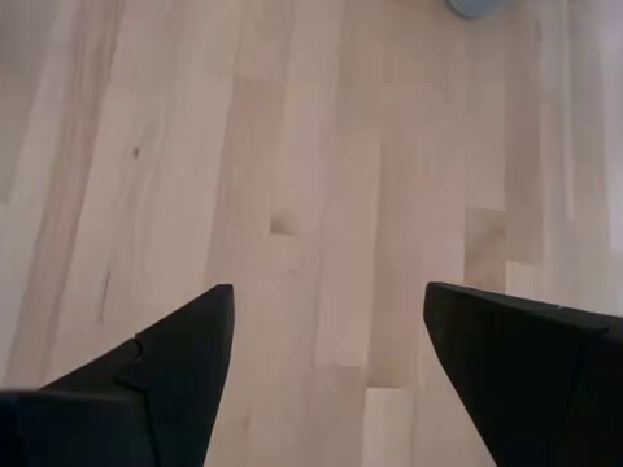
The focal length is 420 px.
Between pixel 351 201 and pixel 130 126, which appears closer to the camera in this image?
pixel 130 126

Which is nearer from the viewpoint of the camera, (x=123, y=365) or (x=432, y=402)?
(x=123, y=365)

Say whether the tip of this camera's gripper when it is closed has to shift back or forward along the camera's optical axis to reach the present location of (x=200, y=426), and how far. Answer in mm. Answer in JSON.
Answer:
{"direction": "back", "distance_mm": 30}

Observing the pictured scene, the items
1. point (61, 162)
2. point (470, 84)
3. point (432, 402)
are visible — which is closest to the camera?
point (61, 162)

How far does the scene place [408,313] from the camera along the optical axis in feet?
1.22

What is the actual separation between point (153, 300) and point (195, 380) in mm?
247

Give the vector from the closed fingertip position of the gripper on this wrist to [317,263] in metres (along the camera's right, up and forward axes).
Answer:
(-0.002, -0.007, 0.241)

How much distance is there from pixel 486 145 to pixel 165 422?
0.43 m

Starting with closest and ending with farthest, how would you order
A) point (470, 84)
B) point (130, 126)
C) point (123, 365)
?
1. point (123, 365)
2. point (130, 126)
3. point (470, 84)

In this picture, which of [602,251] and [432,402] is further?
[602,251]

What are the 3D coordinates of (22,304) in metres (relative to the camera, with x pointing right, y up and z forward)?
(-0.195, -0.048, 0.275)

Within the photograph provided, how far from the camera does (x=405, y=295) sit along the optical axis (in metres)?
0.37

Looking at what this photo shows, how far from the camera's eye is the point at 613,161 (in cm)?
49.0

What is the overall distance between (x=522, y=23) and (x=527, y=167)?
0.17m

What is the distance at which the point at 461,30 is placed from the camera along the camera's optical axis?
0.45 m

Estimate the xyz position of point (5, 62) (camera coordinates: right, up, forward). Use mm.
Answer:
(-223, 125, 297)

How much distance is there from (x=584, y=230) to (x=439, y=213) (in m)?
0.18

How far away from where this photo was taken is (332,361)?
34.1cm

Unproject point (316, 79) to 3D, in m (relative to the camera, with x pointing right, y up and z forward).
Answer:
(0.004, 0.138, 0.380)

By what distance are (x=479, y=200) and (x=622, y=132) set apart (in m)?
0.23

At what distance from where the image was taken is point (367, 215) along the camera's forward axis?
37.4cm

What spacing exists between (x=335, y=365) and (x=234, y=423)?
9.0cm

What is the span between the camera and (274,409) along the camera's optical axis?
31.9 centimetres

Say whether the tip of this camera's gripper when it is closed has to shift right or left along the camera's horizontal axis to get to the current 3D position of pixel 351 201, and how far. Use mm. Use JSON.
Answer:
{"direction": "right", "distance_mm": 28}

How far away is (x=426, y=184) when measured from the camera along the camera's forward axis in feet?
1.31

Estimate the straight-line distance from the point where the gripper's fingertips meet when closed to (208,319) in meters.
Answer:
0.04

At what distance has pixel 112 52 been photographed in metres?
0.32
